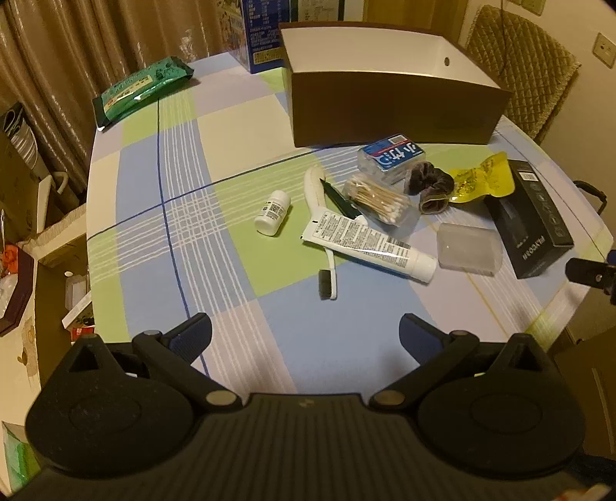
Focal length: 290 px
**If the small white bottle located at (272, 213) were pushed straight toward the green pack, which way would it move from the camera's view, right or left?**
left

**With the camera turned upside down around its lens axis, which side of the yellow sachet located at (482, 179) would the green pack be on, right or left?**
right

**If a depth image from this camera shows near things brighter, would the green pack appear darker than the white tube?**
yes

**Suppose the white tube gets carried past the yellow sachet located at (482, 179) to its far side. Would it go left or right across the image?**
right

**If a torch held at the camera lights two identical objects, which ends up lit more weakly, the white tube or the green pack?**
the green pack

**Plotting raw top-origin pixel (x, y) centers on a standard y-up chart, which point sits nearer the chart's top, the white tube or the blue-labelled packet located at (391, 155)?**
the white tube

